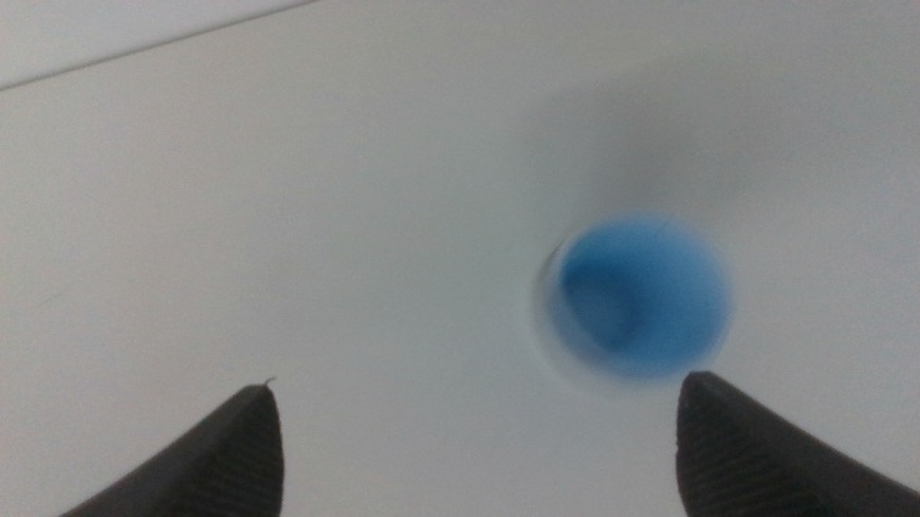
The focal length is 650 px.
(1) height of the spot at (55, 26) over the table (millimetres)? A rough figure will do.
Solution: 42 mm
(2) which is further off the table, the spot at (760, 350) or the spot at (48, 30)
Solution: the spot at (48, 30)
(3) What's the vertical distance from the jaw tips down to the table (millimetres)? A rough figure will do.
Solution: 218 mm
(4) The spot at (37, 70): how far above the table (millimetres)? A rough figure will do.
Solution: 19 mm
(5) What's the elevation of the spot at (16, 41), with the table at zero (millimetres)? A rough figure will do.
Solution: 41 mm
